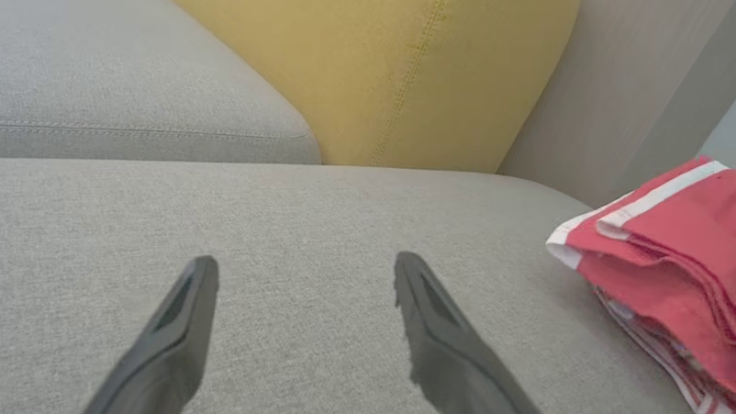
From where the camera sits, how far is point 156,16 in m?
0.770

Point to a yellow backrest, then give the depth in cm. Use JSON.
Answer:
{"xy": [376, 18], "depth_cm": 60.3}

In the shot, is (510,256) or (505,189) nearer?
(510,256)

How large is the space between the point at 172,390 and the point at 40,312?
0.472 ft

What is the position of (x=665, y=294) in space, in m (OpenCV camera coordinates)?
(0.181, 0.054, 0.295)

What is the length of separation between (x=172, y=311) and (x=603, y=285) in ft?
0.997

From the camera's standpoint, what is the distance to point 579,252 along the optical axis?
0.321m

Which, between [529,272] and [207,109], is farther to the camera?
[207,109]

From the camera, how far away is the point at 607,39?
716mm

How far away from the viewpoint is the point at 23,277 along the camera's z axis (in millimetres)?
181

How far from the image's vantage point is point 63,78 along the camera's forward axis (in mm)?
443

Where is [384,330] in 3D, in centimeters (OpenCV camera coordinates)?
(0.9, 6.5, 23.7)

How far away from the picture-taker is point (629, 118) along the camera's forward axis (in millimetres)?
698

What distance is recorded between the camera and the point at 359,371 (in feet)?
0.678

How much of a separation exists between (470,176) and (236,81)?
34.6 cm

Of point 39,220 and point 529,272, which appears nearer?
point 39,220

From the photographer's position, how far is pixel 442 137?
665mm

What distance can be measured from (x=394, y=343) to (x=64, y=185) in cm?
22.5
